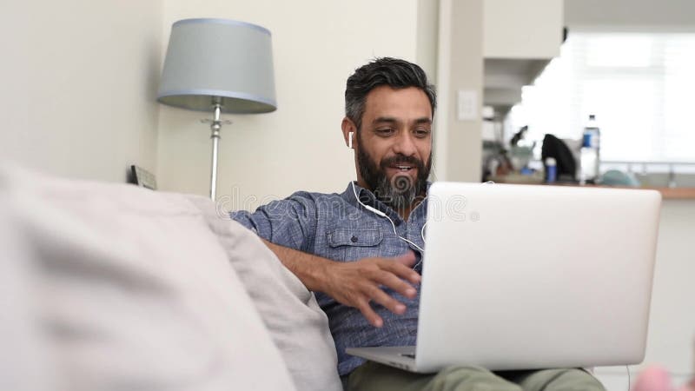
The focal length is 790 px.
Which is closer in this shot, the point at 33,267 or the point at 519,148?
the point at 33,267

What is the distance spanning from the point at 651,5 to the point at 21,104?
549 centimetres

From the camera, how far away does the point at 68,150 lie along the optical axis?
186 cm

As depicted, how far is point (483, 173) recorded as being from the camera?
194 inches

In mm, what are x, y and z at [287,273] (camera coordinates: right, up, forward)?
(-102, -132, 1338)

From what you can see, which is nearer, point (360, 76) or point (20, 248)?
point (20, 248)

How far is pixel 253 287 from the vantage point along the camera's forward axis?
1221mm

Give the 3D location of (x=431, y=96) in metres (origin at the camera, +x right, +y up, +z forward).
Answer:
(0.22, 0.26, 2.08)

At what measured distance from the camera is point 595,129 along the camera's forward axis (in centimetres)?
414

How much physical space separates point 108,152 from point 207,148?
66 centimetres

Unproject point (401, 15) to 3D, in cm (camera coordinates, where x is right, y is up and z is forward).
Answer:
(20, 65, 284)

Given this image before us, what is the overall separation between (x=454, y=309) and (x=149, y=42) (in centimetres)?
178

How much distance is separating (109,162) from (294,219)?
0.69 metres

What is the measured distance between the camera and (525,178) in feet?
14.2

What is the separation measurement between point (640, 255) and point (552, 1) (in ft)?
10.5

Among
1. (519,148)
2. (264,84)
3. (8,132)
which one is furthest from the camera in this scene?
(519,148)

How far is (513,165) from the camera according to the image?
4766mm

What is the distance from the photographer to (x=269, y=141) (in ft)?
9.30

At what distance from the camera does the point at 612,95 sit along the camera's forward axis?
6.09m

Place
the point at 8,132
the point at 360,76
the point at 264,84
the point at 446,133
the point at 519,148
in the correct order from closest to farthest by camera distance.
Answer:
1. the point at 8,132
2. the point at 360,76
3. the point at 264,84
4. the point at 446,133
5. the point at 519,148

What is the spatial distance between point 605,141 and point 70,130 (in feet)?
16.1

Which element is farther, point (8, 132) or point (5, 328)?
point (8, 132)

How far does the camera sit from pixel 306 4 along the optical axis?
2840mm
